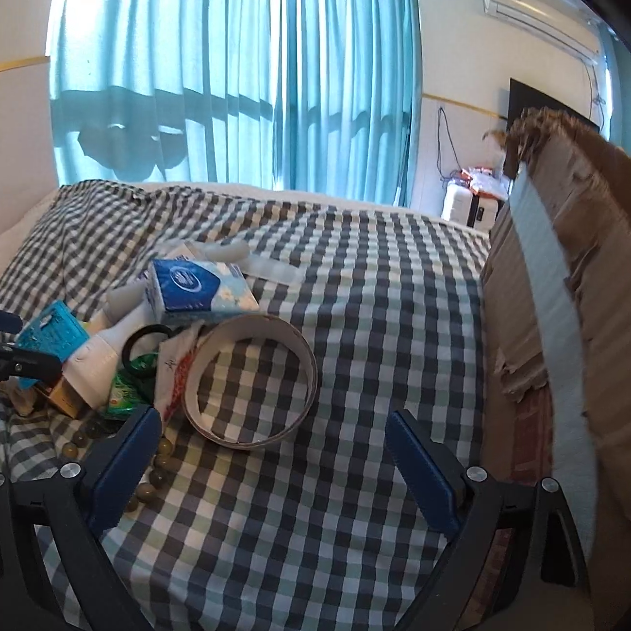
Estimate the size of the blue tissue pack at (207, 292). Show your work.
Real size ≈ 7.6 cm
Opposite edges: (145, 292), (251, 292)
Size in the image = 251 − 145 = 106 px
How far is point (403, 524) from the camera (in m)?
0.138
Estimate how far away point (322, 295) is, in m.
0.217
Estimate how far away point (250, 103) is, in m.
1.412
